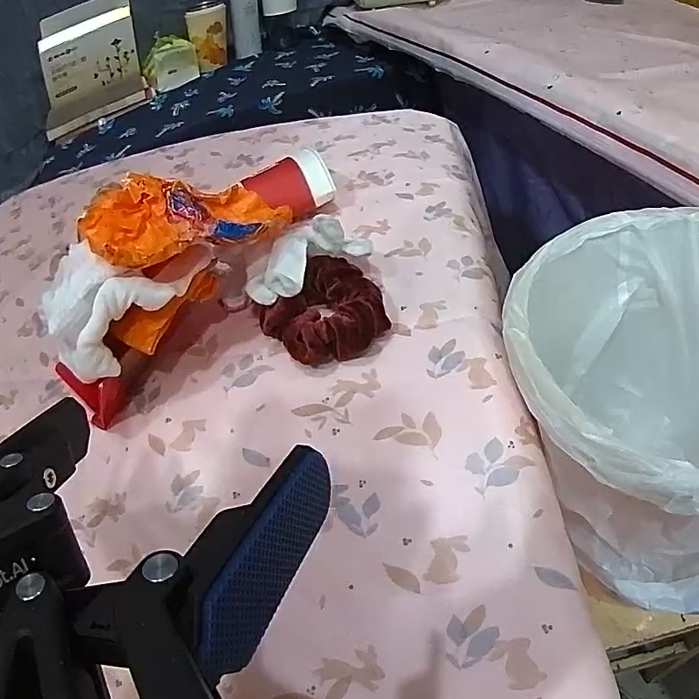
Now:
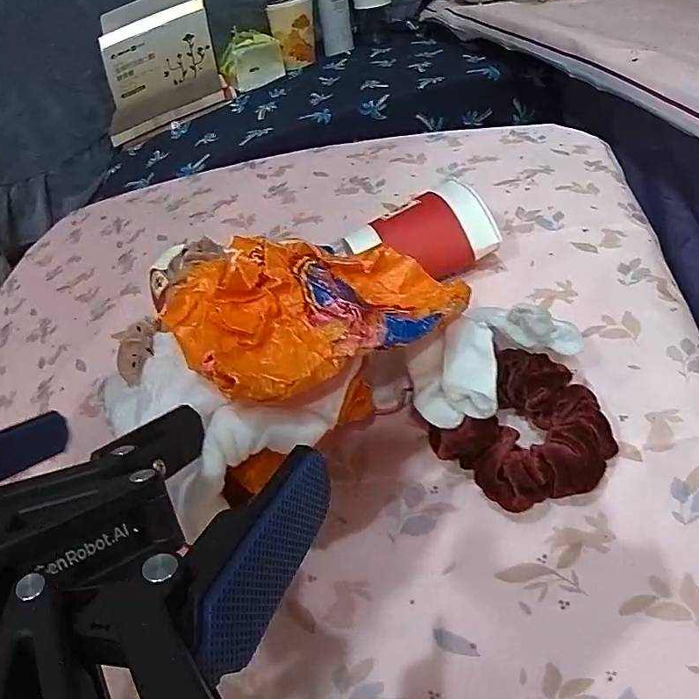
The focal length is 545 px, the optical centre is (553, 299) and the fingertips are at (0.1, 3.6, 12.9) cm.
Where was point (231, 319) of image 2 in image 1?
[121, 222]
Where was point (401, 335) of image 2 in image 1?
[226, 231]
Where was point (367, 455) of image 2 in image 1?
[218, 339]
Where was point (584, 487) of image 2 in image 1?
[358, 347]
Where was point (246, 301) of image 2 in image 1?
[132, 211]
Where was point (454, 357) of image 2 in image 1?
[277, 259]
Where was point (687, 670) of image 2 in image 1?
[420, 482]
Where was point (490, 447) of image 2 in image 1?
[294, 318]
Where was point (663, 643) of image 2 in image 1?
[404, 461]
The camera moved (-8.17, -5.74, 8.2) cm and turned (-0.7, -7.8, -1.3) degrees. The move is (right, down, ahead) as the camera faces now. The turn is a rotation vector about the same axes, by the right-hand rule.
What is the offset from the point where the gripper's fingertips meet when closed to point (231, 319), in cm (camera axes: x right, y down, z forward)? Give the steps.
Match in image 1: (121, 222)
Lens distortion: too large to triangulate
Estimated depth ≈ 17.0 cm
Right of the camera ≈ -11.5 cm
Down from the camera ≈ 0.7 cm
From the fingertips = (right, down, depth) − fingertips = (-11.5, 0.7, 17.0) − (0.1, 3.6, 12.9) = (-11.6, -2.9, 4.1) cm
Between the fingers? no
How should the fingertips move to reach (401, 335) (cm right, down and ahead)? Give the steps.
Match in image 1: (226, 231)
Lens distortion: too large to triangulate
Estimated depth ≈ 19.3 cm
Right of the camera = (x − centre x) × depth / focal length = (401 − 553) × 19.3 / 545 = -5.4 cm
Down from the camera = (y − centre y) × depth / focal length = (335 − 299) × 19.3 / 545 = 1.3 cm
From the fingertips = (right, down, depth) − fingertips = (-5.4, 1.3, 19.3) − (0.1, 3.6, 12.9) = (-5.5, -2.3, 6.4) cm
Between the fingers? no
